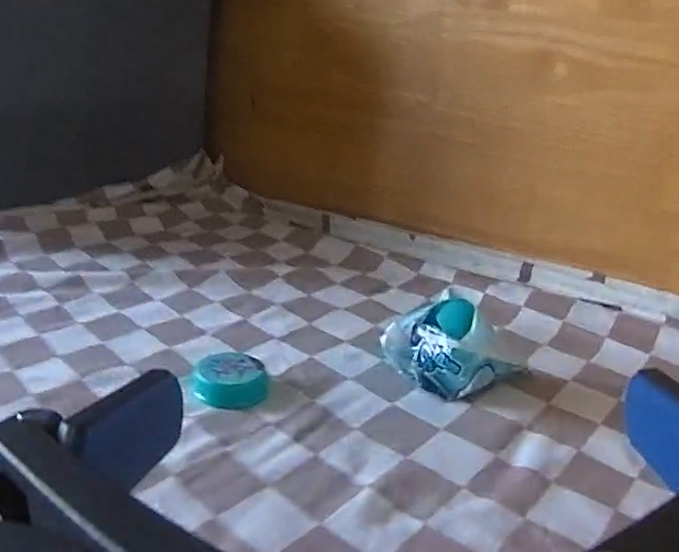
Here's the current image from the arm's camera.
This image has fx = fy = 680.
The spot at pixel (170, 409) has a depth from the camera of 12 centimeters.
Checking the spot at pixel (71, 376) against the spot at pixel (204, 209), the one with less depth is the spot at pixel (71, 376).
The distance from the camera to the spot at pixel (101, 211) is 75 centimeters.
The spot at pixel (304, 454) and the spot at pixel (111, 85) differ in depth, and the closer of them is the spot at pixel (304, 454).
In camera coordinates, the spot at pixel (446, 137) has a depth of 66 centimeters.
